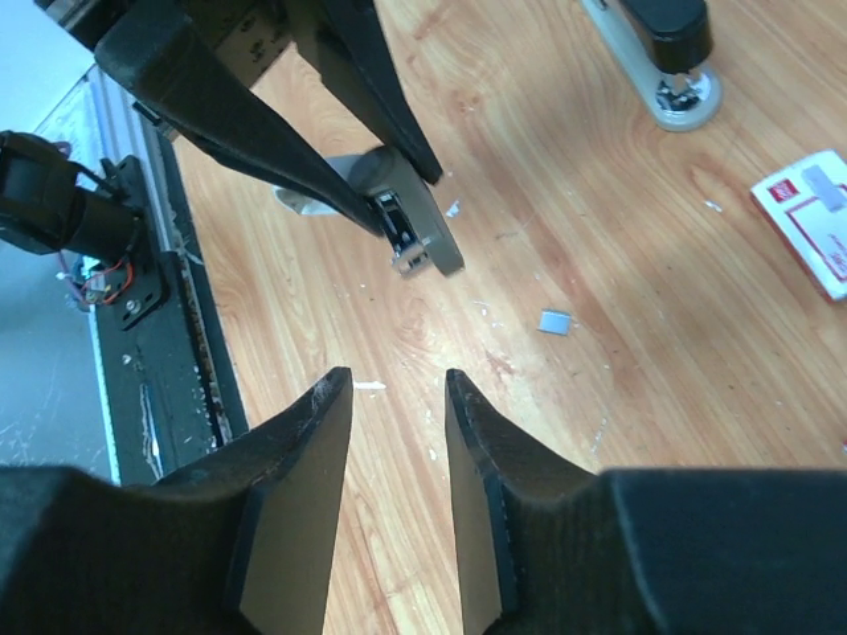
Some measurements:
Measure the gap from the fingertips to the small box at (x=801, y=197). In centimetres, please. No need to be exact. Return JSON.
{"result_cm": 23}
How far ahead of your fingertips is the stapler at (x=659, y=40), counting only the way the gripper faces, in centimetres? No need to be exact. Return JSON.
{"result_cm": 18}
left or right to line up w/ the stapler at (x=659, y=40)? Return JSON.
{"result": "right"}
